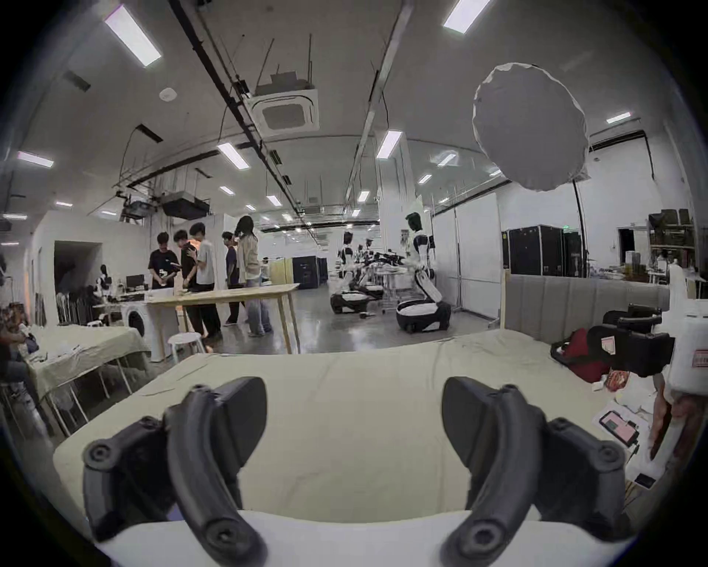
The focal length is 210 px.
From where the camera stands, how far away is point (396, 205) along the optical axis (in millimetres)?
5904

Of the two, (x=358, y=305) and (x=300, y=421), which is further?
(x=358, y=305)

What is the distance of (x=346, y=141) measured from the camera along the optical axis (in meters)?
5.81

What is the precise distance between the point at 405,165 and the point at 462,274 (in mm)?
4337

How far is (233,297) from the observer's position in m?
1.71

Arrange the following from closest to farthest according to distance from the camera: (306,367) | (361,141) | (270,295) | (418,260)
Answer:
(306,367)
(270,295)
(418,260)
(361,141)

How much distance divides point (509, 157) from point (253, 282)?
3136 millimetres

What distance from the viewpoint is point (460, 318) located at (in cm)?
296.5

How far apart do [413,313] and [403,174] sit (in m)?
5.03

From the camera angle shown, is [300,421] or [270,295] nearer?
[300,421]

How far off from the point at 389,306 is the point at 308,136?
554.3 cm

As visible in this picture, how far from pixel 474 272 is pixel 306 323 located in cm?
290.4

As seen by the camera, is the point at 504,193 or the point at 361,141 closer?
the point at 361,141

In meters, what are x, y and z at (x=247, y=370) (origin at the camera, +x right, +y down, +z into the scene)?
(-0.514, 0.416, 0.877)

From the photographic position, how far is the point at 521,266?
3.40 meters

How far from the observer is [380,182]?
583.7 cm

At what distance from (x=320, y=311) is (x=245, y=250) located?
211.0 cm

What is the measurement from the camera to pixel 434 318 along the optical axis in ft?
8.16

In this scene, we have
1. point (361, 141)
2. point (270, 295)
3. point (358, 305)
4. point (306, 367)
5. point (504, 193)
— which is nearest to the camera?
point (306, 367)

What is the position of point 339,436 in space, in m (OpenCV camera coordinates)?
(-0.040, 0.418, 0.477)

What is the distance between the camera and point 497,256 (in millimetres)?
2376

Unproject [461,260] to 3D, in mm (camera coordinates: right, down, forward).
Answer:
(1814, -411, 3238)

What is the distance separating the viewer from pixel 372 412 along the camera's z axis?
578 millimetres
